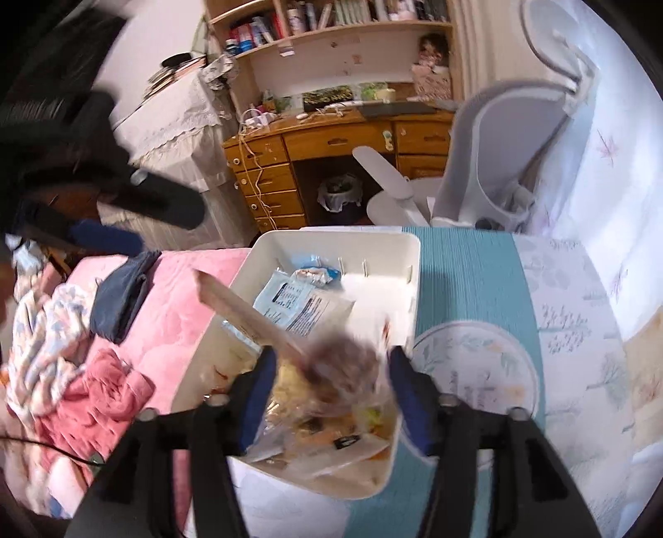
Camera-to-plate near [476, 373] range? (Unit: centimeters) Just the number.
27.3

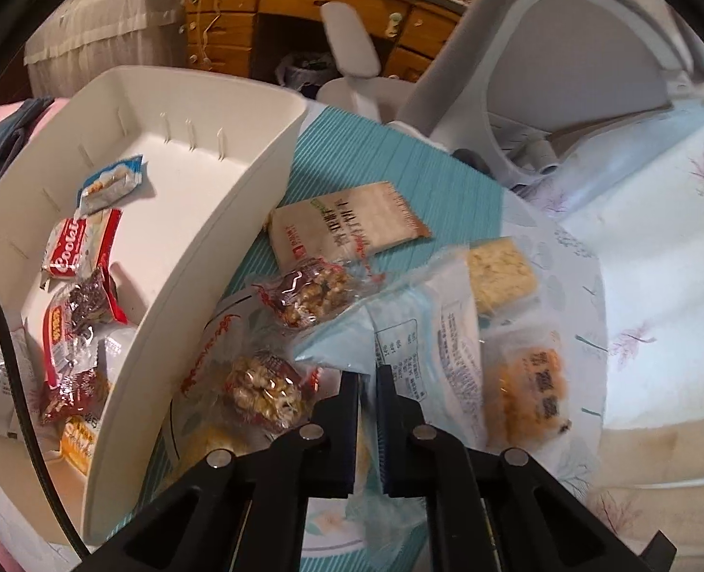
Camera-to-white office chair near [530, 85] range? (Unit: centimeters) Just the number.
27.9

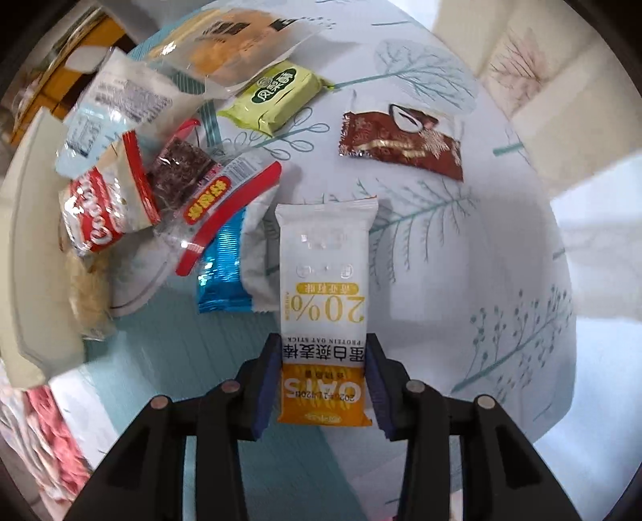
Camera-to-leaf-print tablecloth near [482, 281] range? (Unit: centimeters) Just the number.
12.3

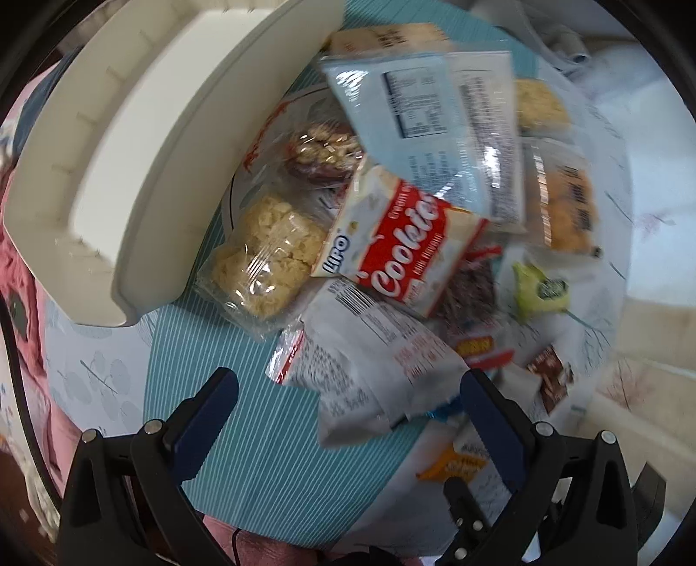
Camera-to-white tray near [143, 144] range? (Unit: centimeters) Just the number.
7.8

